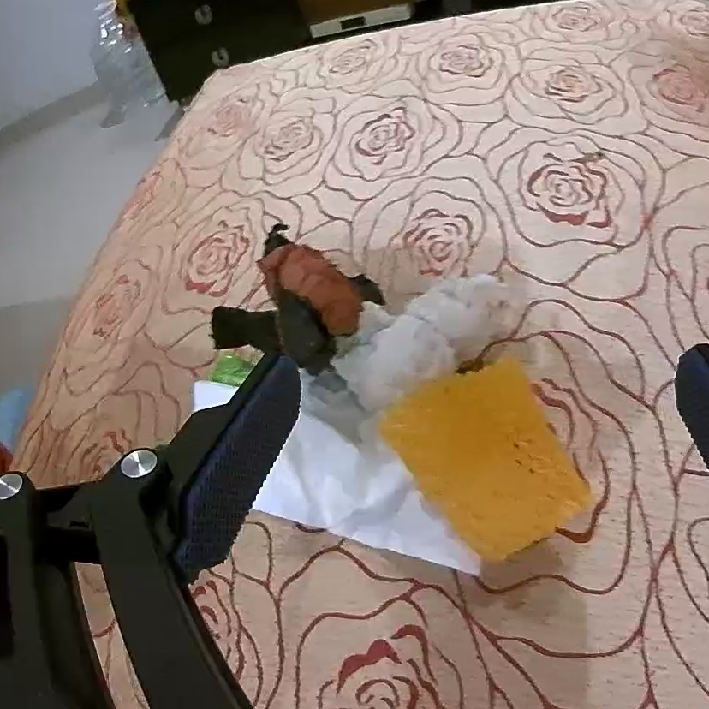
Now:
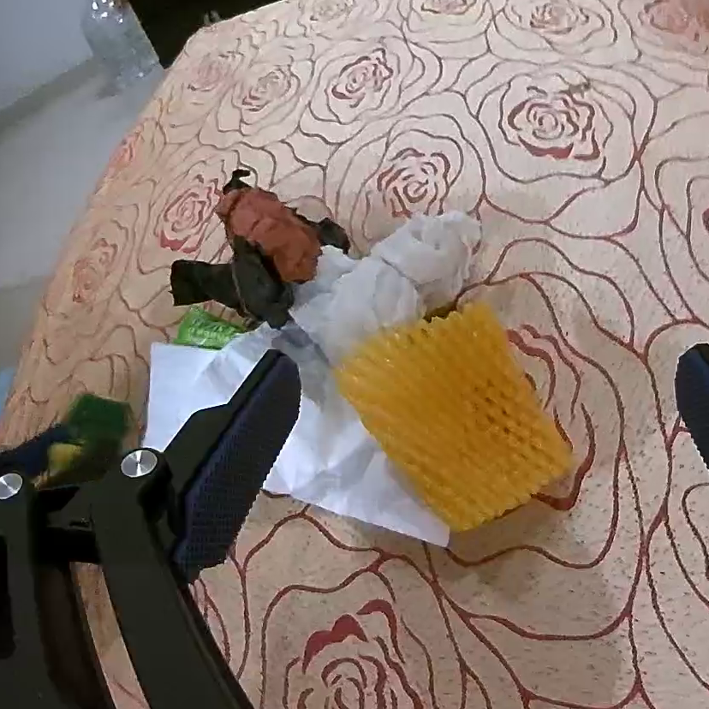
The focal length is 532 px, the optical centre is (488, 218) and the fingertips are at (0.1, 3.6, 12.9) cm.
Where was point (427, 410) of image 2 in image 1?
[457, 452]
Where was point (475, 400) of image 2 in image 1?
[502, 444]
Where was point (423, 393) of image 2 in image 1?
[453, 436]
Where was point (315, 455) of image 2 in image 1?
[352, 494]
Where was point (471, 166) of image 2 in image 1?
[493, 229]
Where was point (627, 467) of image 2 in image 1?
[638, 504]
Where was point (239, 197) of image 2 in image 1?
[286, 253]
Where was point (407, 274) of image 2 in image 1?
[441, 330]
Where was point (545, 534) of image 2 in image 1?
[566, 564]
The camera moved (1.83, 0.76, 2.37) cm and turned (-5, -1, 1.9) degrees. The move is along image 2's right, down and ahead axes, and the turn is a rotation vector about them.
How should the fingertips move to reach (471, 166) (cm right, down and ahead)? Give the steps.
In image 1: (493, 229)
Lens distortion: small
With the camera's turn undone = (493, 229) rotated by (5, 1, -1.9) degrees = (502, 182)
Shift in x = 502 - 471 = 31 px
Pixels from centre = 502 - 488 = 14 px
Depth = (focal length * move right - pixels from centre * move ahead) / shift = (532 * 1.83 - 14 * 2.37) / 31 = (973.56 - 33.18) / 31 = 940.38 / 31 = 30.3 cm
Right of the camera = (x - centre x) * depth / focal length = (471 - 488) * 30.3 / 532 = -1.0 cm
Down from the camera = (y - centre y) * depth / focal length = (166 - 218) * 30.3 / 532 = -3.0 cm
Offset = (right, down, depth) - fingertips = (-1.0, -3.0, 30.3) - (0.1, 3.6, 12.9) = (-1.1, -6.6, 17.4) cm
Between the fingers? no
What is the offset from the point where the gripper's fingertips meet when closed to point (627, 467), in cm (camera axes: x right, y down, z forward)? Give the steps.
In image 1: (638, 504)
Lens distortion: too large to triangulate
Depth ≈ 18.2 cm
Right of the camera ≈ 5.3 cm
Down from the camera ≈ 9.5 cm
Offset = (right, down, depth) - fingertips = (5.3, 9.5, 18.2) - (0.1, 3.6, 12.9) = (5.2, 5.9, 5.3) cm
Between the fingers? no
